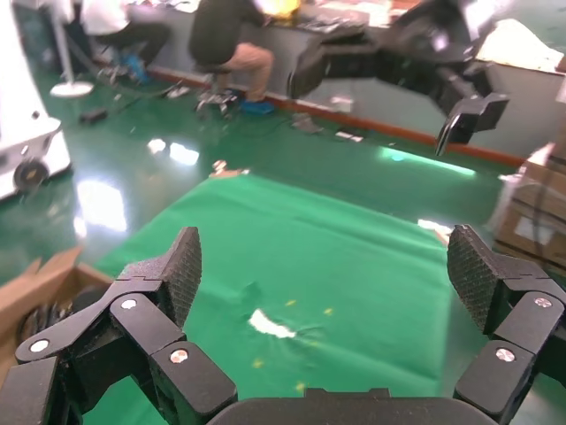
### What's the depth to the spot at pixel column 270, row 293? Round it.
~76 cm

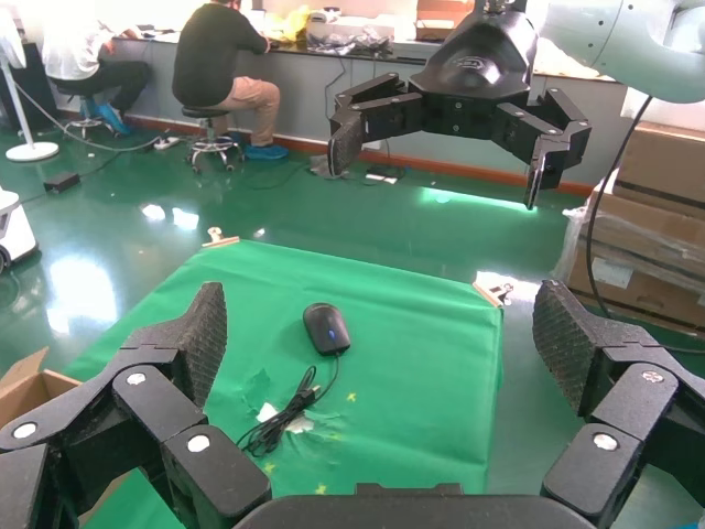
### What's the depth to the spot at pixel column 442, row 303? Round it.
~99 cm

